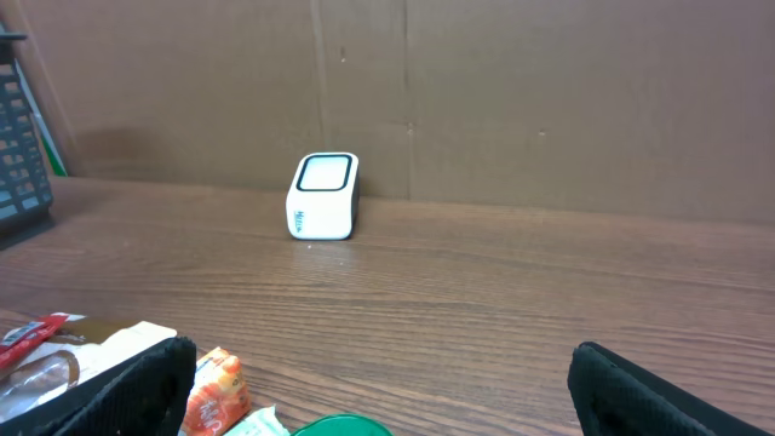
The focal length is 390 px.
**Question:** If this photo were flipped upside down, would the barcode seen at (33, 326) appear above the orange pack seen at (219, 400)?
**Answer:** No

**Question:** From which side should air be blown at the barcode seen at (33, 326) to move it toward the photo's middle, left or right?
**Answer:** Left

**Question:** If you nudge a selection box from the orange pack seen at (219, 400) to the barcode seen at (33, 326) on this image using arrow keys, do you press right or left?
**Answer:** Left

